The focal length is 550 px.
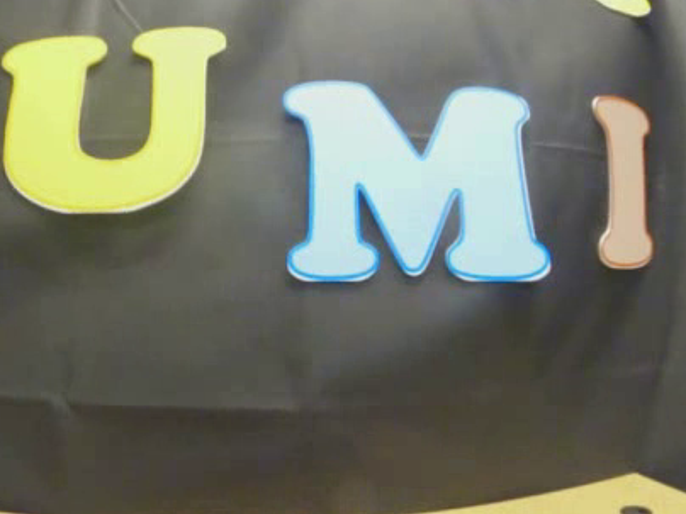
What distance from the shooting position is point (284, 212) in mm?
761

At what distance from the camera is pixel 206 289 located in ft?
2.375

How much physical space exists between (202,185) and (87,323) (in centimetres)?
27.6

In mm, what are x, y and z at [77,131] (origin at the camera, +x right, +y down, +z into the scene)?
(-390, -227, 733)

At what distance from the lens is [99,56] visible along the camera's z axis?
0.752 metres

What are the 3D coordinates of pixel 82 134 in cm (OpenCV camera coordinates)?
(-38.2, -22.0, 73.6)

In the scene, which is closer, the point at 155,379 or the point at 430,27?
the point at 155,379

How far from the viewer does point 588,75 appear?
2.984ft

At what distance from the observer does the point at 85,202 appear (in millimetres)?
714

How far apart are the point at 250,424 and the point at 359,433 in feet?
0.515

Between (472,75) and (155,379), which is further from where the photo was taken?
(472,75)

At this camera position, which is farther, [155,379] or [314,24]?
[314,24]

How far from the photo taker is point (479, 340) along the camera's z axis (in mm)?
791

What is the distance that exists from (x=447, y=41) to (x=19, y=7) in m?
0.746

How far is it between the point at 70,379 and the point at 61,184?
32.8cm

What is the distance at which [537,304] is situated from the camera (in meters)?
0.822

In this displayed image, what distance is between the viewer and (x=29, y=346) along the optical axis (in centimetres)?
66.2

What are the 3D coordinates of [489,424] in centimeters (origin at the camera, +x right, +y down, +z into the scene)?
(24.2, 28.3, 79.1)

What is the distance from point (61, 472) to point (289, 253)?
49.1 cm

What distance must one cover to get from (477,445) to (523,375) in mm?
139

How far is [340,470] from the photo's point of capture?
73.0 cm
